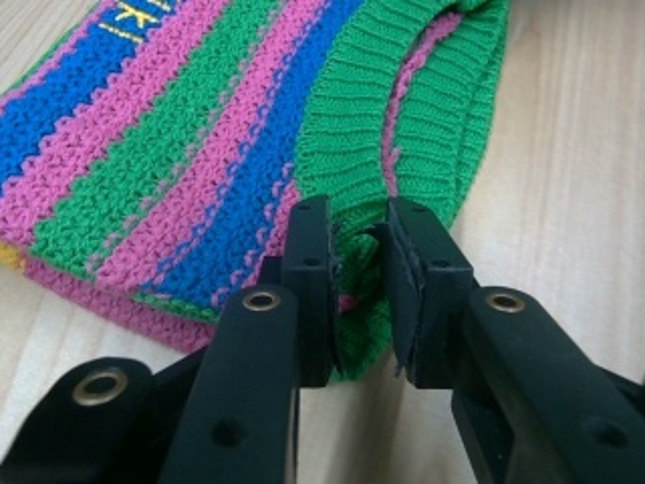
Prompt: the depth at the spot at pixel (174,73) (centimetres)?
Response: Roughly 12.4 centimetres

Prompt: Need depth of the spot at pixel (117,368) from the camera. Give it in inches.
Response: Roughly 2.4 inches

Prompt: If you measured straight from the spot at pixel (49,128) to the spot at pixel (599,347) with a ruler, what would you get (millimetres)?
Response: Roughly 143 millimetres

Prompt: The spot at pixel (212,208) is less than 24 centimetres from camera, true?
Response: Yes

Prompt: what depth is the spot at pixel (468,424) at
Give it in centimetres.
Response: Roughly 7.3 centimetres

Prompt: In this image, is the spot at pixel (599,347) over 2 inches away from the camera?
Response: Yes

